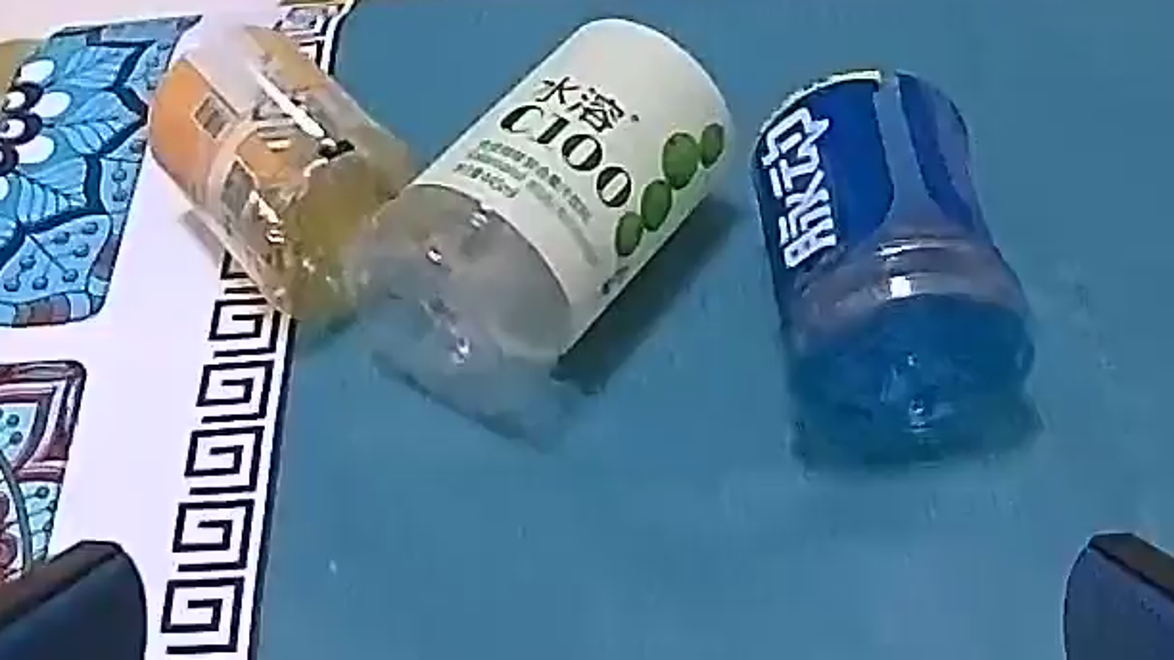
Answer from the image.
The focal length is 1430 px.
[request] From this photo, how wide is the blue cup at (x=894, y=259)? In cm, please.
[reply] It measures about 5.8 cm.
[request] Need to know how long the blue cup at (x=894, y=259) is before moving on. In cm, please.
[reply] Best guess, 10.6 cm.
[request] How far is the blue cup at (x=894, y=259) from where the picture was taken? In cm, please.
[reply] It's roughly 33.9 cm from the lens.
